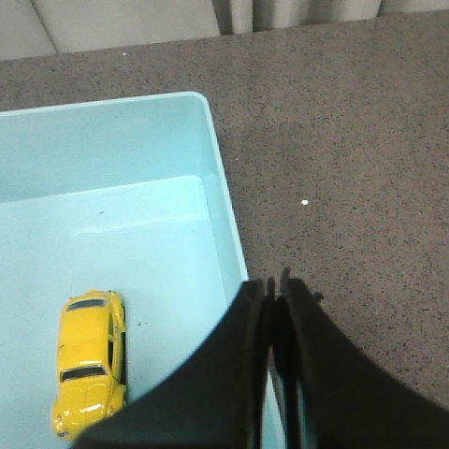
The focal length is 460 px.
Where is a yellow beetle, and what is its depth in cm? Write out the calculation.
Location: (89, 363)
Opposite edges: (57, 363), (125, 369)
Span in the image = sqrt((125 - 57)**2 + (369 - 363)**2) = 68 px
Real span ~ 5.0 cm
Depth = focal length * real span / span in the image = 460 * 5.0 / 68 = 33.8 cm
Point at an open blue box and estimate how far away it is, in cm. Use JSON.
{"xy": [112, 215], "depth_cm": 41.9}
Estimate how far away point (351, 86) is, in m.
0.542
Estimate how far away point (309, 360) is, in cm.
7.8
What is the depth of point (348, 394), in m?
0.067
